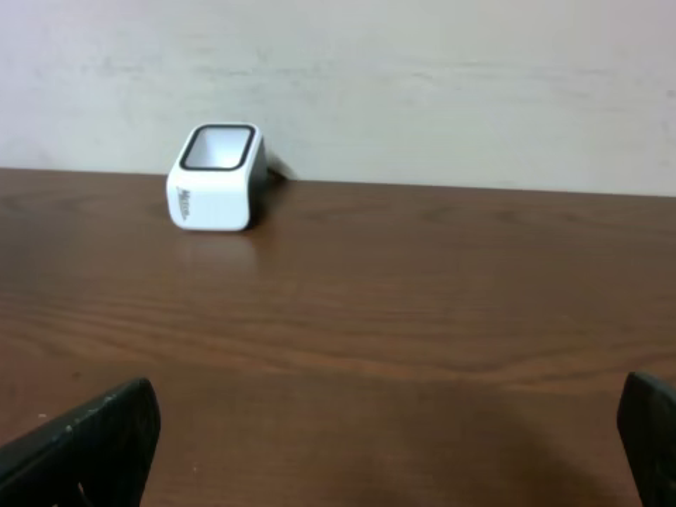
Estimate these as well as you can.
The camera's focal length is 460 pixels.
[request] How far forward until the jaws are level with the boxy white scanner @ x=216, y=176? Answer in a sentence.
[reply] The forward offset of the boxy white scanner @ x=216, y=176 from the gripper's fingertips along the approach axis is 386 mm.
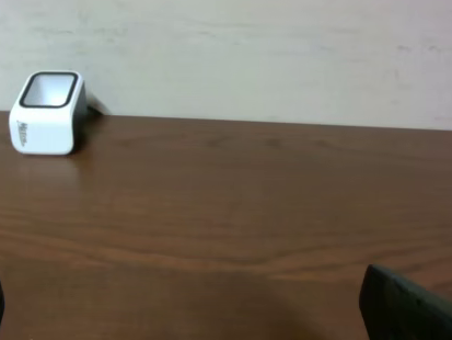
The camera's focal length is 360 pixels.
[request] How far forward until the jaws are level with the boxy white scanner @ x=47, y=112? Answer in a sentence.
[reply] The forward offset of the boxy white scanner @ x=47, y=112 from the gripper's fingertips along the approach axis is 387 mm.
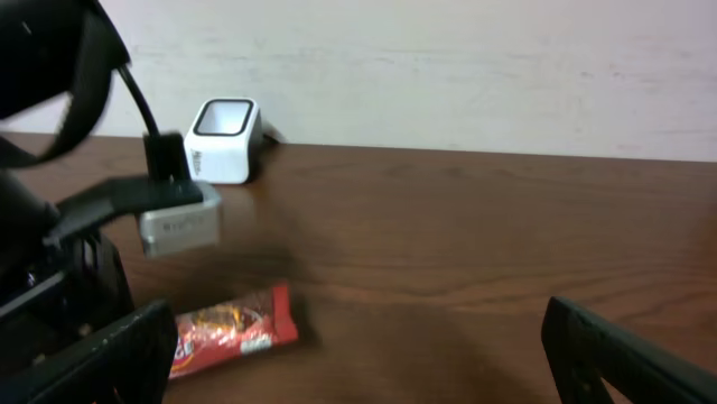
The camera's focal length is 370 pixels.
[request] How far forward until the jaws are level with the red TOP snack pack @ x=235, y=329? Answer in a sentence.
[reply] The forward offset of the red TOP snack pack @ x=235, y=329 from the gripper's fingertips along the approach axis is 125 mm.
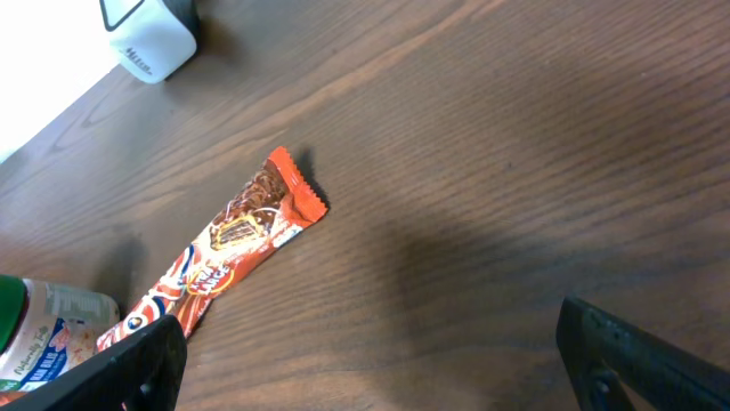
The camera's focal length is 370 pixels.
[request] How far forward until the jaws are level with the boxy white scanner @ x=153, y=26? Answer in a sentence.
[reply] The forward offset of the boxy white scanner @ x=153, y=26 from the gripper's fingertips along the approach axis is 342 mm.
